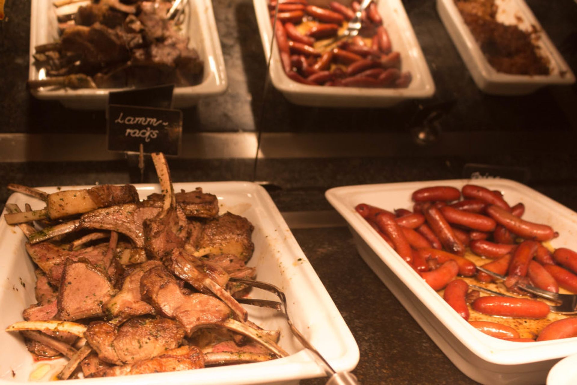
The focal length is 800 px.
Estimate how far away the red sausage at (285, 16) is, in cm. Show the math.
Edge pixels: (271, 18), (304, 15)
Real span ≈ 4.2 cm
Span in the image = sqrt((304 - 271)^2 + (18 - 15)^2) = 33 px
Distance = focal length * real span / span in the image = 800 * 4.2 / 33 = 101.8 cm
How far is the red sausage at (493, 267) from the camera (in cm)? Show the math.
Edge pixels: (476, 275), (510, 261)
Real span ≈ 4.2 cm
Span in the image = sqrt((510 - 476)^2 + (275 - 261)^2) = 37 px
Distance = focal length * real span / span in the image = 800 * 4.2 / 37 = 90.8 cm
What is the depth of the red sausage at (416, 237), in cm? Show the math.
Edge pixels: (401, 227), (426, 248)
Real span ≈ 3.7 cm
Span in the image = sqrt((426 - 401)^2 + (248 - 227)^2) = 33 px
Distance = focal length * real span / span in the image = 800 * 3.7 / 33 = 89.7 cm
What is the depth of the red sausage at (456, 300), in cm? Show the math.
Edge pixels: (462, 279), (463, 318)
Real span ≈ 4.1 cm
Span in the image = sqrt((463 - 462)^2 + (318 - 279)^2) = 39 px
Distance = focal length * real span / span in the image = 800 * 4.1 / 39 = 84.1 cm
